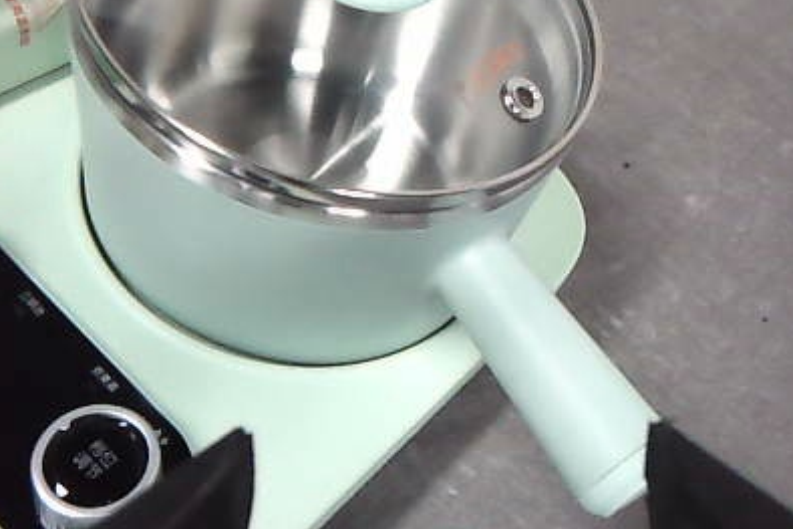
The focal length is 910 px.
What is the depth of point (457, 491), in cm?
34.6
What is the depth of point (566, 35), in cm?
28.5
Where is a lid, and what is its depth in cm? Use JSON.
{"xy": [407, 109], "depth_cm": 26.0}
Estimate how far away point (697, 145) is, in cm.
50.0
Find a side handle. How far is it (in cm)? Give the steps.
Pixel: (574, 397)
Endpoints: (511, 400), (595, 344)
Size in pixels = sqrt((595 - 511)^2 + (400 - 344)^2) = 101 px
Real size: about 2.8 cm
Distance = focal length * real size / size in pixels = 910 * 2.8 / 101 = 25.2 cm
